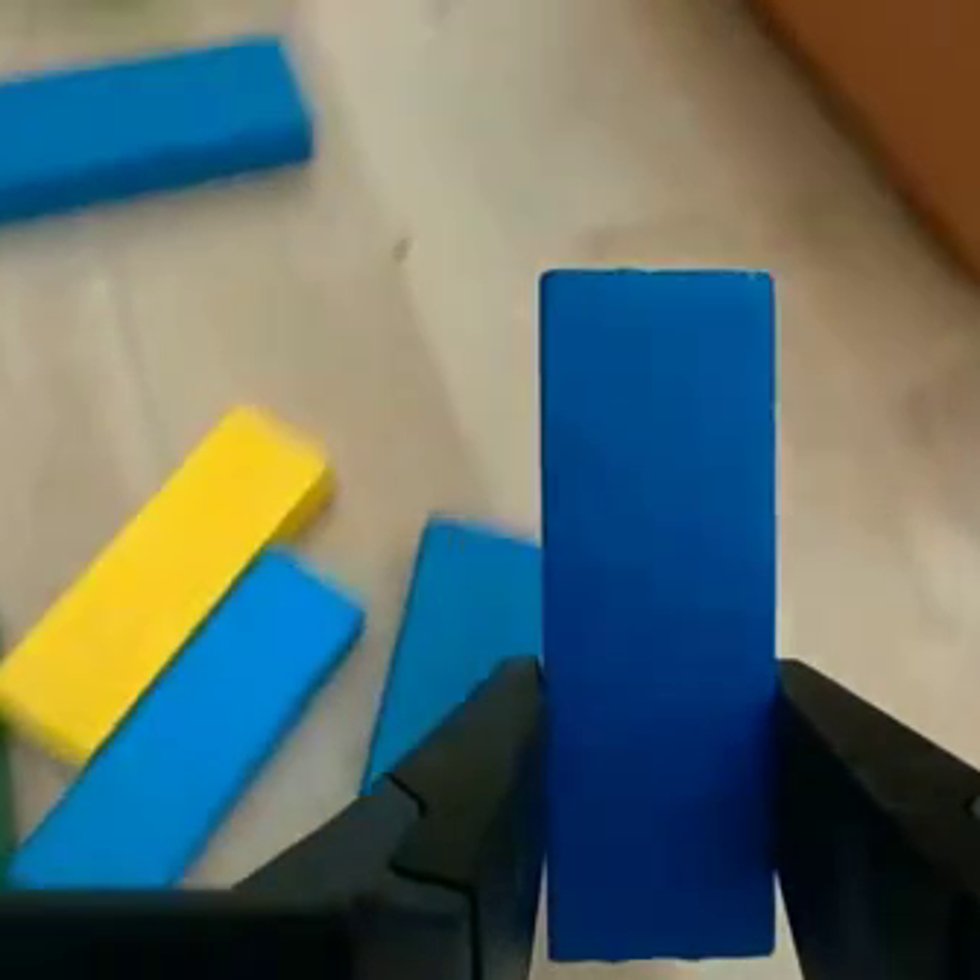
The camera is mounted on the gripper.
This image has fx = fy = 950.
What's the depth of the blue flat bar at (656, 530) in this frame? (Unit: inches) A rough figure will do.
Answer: 4 inches
